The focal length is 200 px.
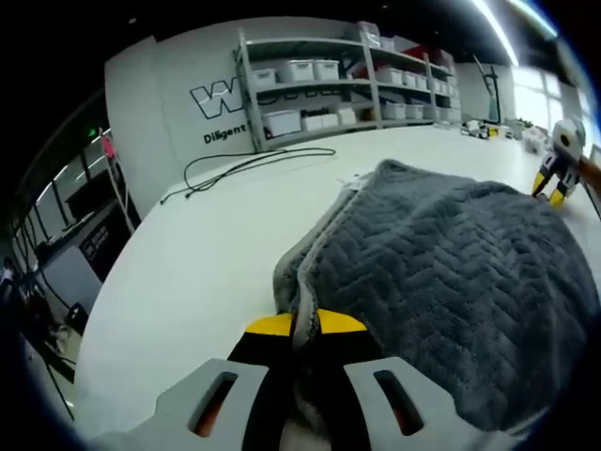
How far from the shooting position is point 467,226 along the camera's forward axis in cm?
13.1

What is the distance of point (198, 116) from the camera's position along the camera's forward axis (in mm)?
1889

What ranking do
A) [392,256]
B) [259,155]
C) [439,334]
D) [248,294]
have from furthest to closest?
[259,155]
[248,294]
[392,256]
[439,334]

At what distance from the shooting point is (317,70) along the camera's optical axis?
1.655 meters

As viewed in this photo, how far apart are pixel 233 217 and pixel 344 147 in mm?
476

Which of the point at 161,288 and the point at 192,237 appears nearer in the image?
the point at 161,288

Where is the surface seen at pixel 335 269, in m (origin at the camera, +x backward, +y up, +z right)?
(-0.137, -0.031, 0.022)

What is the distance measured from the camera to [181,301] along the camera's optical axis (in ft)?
0.510

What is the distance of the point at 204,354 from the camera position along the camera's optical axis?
0.107 meters

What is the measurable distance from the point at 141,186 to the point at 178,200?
6.965 feet

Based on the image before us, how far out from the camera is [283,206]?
29.3 centimetres

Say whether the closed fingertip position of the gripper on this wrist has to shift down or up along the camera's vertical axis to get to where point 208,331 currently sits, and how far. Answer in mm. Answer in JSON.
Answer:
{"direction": "down", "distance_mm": 31}

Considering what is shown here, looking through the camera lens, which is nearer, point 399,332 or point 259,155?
point 399,332

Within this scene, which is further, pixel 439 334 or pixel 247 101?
pixel 247 101

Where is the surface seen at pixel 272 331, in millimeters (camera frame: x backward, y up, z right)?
(-84, -50, -15)

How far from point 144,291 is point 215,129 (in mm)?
2425

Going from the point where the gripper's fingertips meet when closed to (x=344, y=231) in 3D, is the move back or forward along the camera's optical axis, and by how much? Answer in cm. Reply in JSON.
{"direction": "forward", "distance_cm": 4.5}

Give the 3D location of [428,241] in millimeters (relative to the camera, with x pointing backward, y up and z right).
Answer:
(-133, -13, 97)

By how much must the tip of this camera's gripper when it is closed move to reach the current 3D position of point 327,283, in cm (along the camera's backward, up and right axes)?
(-0.6, 1.2, 1.8)

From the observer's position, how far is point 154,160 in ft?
5.816

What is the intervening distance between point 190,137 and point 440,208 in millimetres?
2549

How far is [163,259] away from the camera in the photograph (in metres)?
0.225

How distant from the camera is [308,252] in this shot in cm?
15.2

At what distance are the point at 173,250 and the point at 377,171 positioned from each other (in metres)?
0.317

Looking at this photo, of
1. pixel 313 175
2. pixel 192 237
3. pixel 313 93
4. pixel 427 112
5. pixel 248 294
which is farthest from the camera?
pixel 427 112

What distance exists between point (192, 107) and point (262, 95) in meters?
0.881

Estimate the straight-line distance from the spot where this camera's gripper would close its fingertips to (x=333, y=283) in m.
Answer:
0.026
